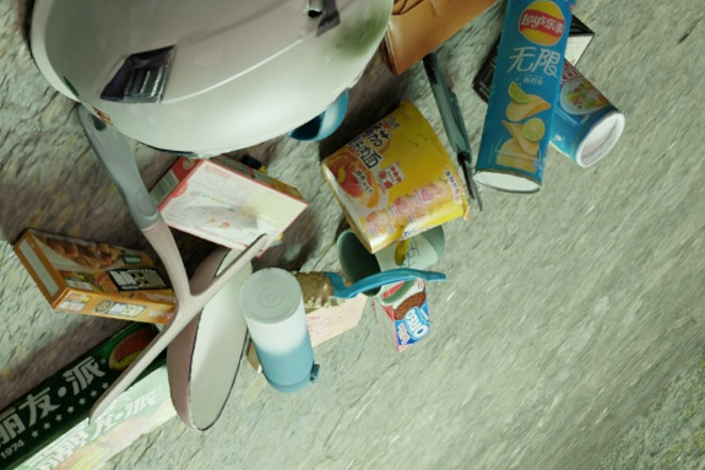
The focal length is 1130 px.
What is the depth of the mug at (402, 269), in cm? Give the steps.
Opposite edges: (331, 280), (445, 276)
Physical size across the line of sight ≈ 13.3 cm
Apparent size = sqrt((445 - 331)^2 + (280 - 276)^2) = 114 px
Distance = focal length * physical size / apparent size = 1130 * 13.3 / 114 = 131.8 cm
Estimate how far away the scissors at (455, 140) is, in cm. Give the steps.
Opposite edges: (430, 52), (481, 209)
Physical size across the line of sight ≈ 16.9 cm
Apparent size = sqrt((481 - 430)^2 + (209 - 52)^2) = 165 px
Distance = focal length * physical size / apparent size = 1130 * 16.9 / 165 = 115.7 cm
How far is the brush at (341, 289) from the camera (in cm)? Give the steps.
Opposite edges: (304, 304), (444, 273)
Physical size across the line of sight ≈ 15.3 cm
Apparent size = sqrt((444 - 304)^2 + (304 - 273)^2) = 143 px
Distance = focal length * physical size / apparent size = 1130 * 15.3 / 143 = 120.9 cm
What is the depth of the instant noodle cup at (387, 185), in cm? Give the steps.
Opposite edges: (399, 103), (467, 217)
Physical size across the line of sight ≈ 13.6 cm
Apparent size = sqrt((467 - 399)^2 + (217 - 103)^2) = 133 px
Distance = focal length * physical size / apparent size = 1130 * 13.6 / 133 = 115.5 cm
